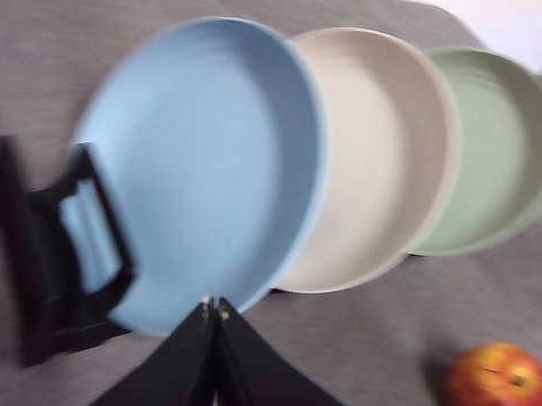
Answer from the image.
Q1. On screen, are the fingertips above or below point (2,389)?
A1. The fingertips appear above point (2,389) in the 2D image.

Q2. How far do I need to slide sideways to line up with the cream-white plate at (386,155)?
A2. 124 mm right, approximately.

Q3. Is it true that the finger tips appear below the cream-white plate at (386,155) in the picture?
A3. Yes.

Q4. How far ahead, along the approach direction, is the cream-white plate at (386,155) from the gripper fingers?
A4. 249 mm more.

